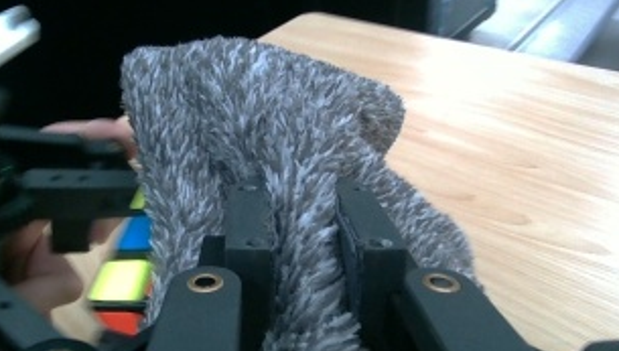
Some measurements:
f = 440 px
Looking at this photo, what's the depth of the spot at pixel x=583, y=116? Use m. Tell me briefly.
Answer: The camera sees the spot at pixel x=583, y=116 at a depth of 0.430 m.
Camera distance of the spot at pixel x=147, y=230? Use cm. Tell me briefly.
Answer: The camera is separated from the spot at pixel x=147, y=230 by 16.7 cm.
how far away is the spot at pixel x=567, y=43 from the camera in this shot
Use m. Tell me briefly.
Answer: In camera coordinates, the spot at pixel x=567, y=43 has a depth of 1.772 m.
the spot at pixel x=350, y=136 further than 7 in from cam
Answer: no
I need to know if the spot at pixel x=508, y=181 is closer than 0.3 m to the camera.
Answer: no
